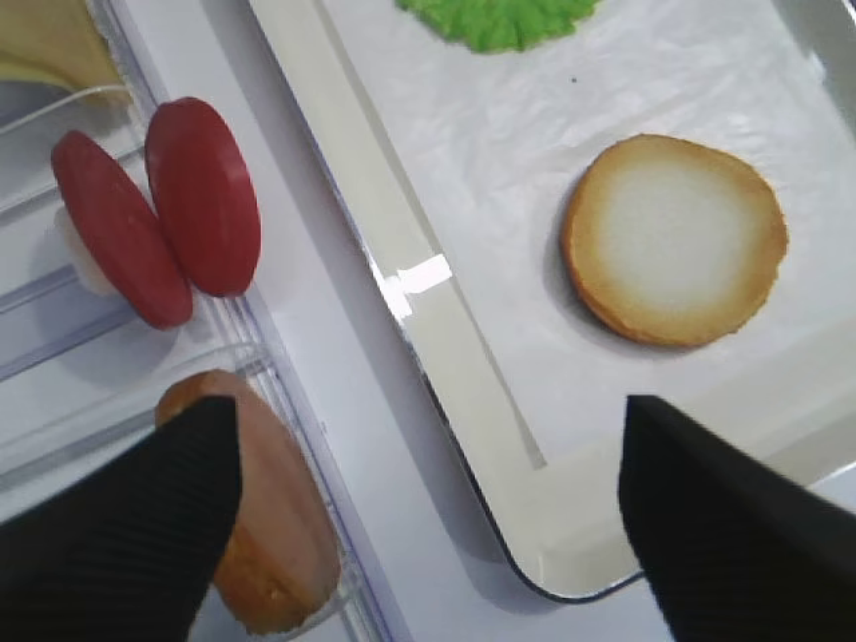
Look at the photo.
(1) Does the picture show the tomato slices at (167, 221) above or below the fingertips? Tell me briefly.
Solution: In the picture, the tomato slices at (167, 221) is above the fingertips.
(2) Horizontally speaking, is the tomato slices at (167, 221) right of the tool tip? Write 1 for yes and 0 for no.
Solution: 0
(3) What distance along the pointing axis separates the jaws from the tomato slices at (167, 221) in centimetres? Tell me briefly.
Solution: 17.5cm or so.
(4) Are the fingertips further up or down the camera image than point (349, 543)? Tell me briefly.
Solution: In the camera image, the fingertips appear further up.
